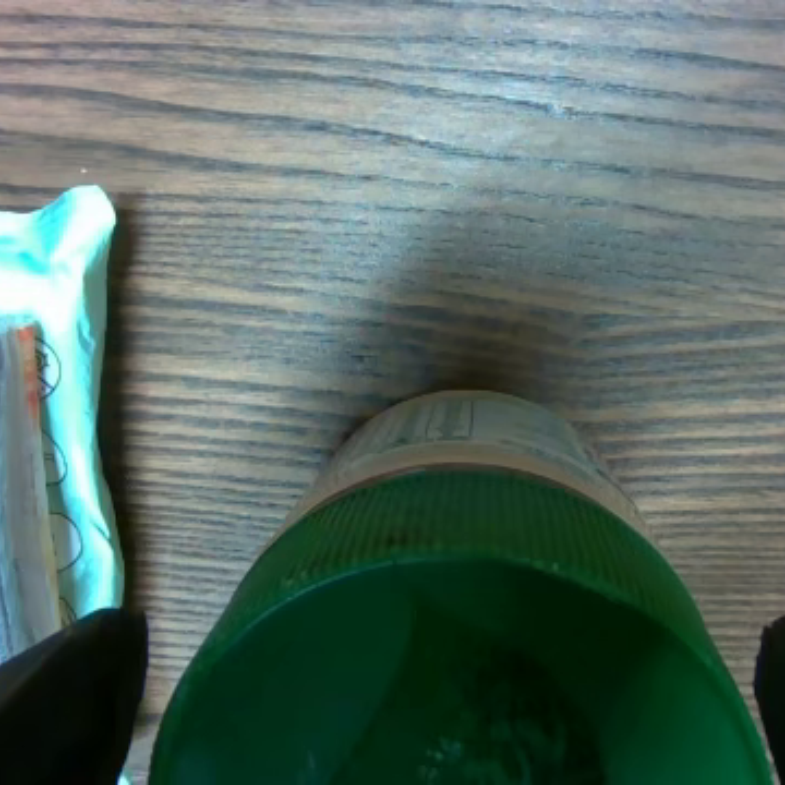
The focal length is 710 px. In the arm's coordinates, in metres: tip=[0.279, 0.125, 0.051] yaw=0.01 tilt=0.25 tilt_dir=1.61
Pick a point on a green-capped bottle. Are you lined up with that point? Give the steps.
Green-capped bottle: pixel (461, 633)
Going straight down, the gripper lands at: (452, 648)
Offset right in the image ≈ 0.001 m
Offset up in the image ≈ 0.013 m
Image right, in the arm's axes = (cos(yaw), sin(yaw)) = (cos(0.01), sin(0.01)) = (1.000, 0.010)
Image up, in the arm's axes = (-sin(yaw), cos(yaw)) = (-0.010, 1.000)
Move = offset right · image right + offset up · image up = 0.001 · (1.000, 0.010) + 0.013 · (-0.010, 1.000) = (0.001, 0.013) m
Target = tip + move = (0.279, 0.125) + (0.001, 0.013) = (0.280, 0.138) m
Distance to move = √(0.001² + 0.013²) = 0.013 m
Lined up (within 0.02 m)? 0.013 < 0.02, so yes
